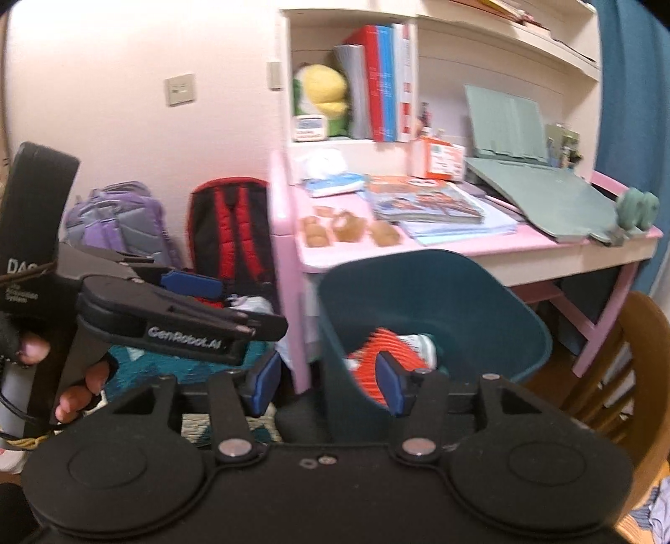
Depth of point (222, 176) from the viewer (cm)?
Depth: 85.9 centimeters.
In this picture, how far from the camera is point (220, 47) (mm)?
Depth: 658 millimeters.
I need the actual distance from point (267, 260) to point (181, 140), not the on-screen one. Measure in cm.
The distance is about 45.3 centimeters.
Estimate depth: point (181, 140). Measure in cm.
It's about 78.0 centimeters away.
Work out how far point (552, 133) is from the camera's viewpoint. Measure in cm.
83.5 centimeters.
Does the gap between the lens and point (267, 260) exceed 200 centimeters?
no
